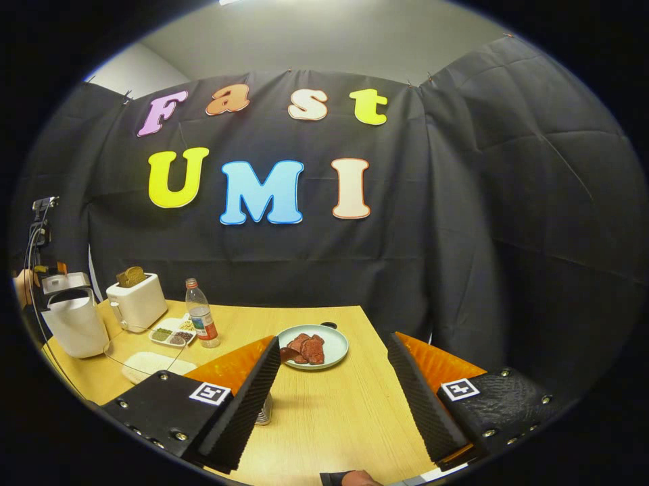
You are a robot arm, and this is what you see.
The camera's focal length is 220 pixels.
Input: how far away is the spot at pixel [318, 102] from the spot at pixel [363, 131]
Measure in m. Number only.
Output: 0.288
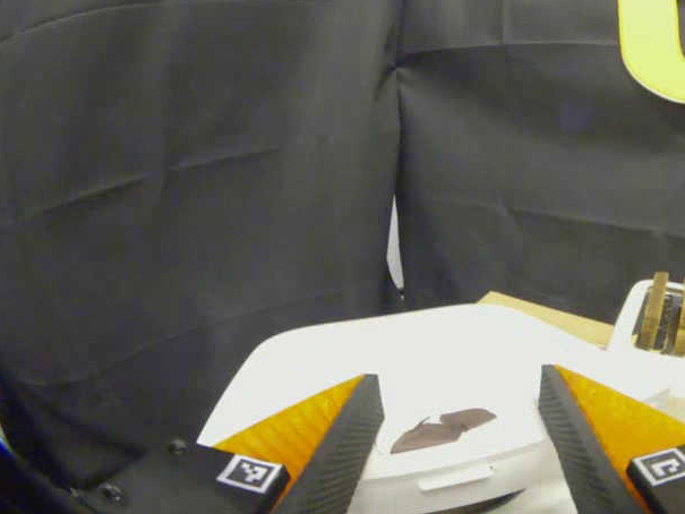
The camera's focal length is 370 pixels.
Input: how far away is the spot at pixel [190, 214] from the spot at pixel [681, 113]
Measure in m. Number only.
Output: 0.812
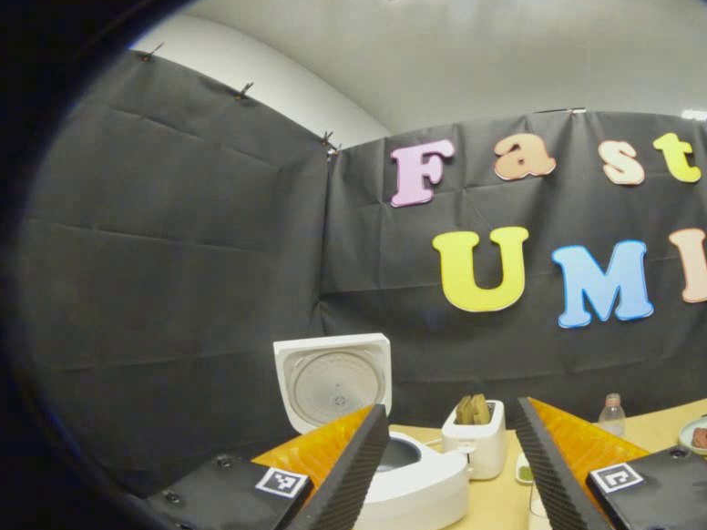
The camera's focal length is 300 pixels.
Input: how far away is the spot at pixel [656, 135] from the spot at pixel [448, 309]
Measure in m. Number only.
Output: 1.310
